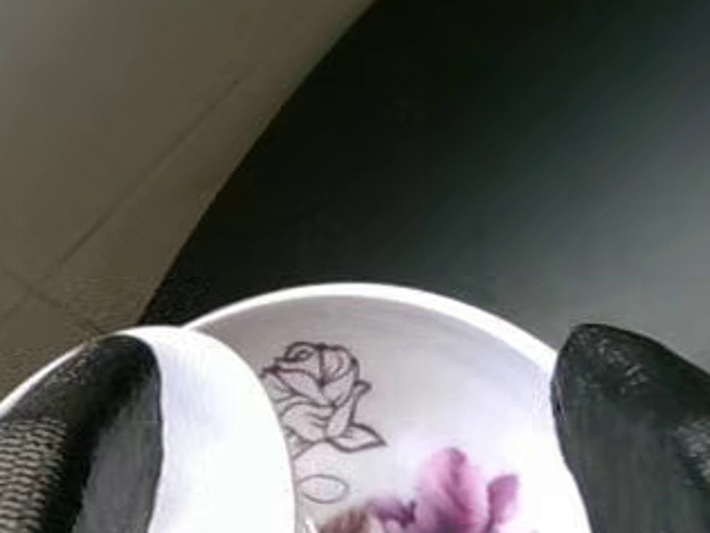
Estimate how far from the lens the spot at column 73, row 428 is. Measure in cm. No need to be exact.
Roughly 7cm

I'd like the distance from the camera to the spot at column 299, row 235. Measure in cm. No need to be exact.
Roughly 31cm

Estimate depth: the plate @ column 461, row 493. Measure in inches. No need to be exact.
Roughly 8in

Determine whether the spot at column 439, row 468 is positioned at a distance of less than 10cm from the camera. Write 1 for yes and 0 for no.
0

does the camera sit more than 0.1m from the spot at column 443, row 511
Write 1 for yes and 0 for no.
1

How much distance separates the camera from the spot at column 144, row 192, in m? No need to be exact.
Roughly 0.36m

